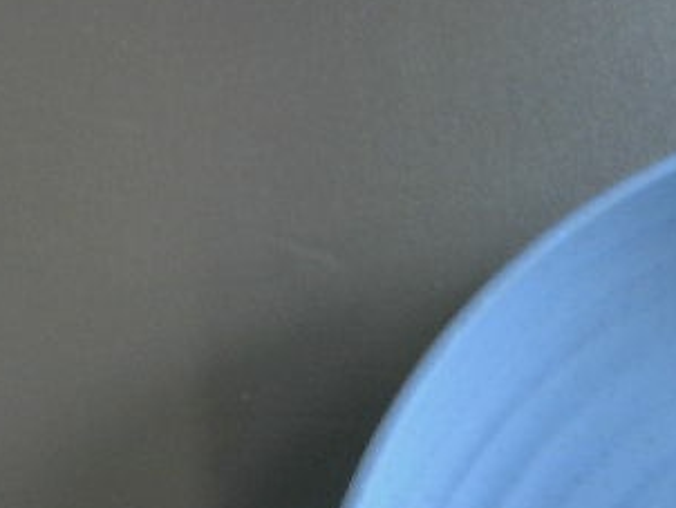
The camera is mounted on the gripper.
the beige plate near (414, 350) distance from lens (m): Can't see any beige plate
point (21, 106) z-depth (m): 0.169
